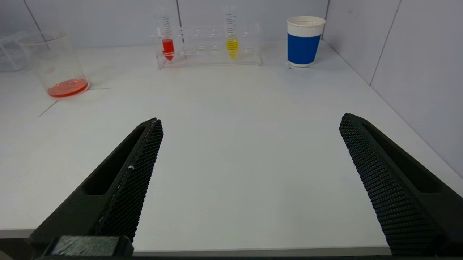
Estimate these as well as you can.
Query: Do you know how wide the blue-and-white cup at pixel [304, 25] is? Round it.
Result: 0.06 m
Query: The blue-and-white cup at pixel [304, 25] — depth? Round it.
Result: 0.46 m
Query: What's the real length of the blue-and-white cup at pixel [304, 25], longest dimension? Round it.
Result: 0.11 m
